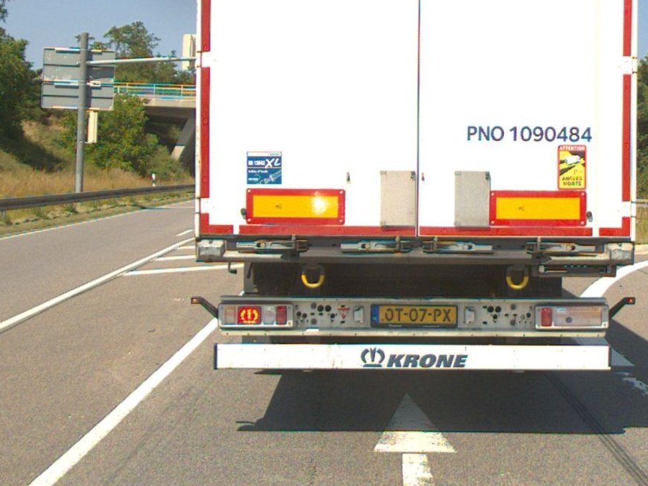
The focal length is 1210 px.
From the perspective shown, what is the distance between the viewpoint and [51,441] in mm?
7164

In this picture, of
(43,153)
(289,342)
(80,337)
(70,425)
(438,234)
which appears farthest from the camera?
(43,153)

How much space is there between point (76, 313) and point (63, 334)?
155cm

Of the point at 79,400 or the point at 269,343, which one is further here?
the point at 269,343

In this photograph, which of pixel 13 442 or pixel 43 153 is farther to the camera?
pixel 43 153

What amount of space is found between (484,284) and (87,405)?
3.20 m

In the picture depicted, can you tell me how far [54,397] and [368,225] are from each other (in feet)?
9.62

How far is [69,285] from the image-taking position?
16.6 meters

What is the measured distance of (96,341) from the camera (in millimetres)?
11245

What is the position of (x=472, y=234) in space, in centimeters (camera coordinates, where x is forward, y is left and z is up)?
(692, -85, 5)

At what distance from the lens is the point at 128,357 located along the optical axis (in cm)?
1031

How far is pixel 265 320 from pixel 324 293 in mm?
1758

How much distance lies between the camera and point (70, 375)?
9.38 metres

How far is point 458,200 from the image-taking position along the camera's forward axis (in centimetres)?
730

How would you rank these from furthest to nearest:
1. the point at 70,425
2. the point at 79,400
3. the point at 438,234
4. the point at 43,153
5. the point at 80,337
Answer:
the point at 43,153 → the point at 80,337 → the point at 79,400 → the point at 70,425 → the point at 438,234

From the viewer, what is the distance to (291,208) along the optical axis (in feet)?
22.8

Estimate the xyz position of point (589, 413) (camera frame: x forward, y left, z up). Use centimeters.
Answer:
(765, -168, -103)

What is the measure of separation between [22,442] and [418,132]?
2828mm

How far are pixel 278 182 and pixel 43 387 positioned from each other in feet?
9.00

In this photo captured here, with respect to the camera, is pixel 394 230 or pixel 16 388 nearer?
pixel 394 230

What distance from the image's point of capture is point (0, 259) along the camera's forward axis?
21467mm

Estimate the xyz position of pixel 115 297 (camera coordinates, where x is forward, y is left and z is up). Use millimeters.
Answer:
(15086, 2536, -624)

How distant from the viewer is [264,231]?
6.98 metres
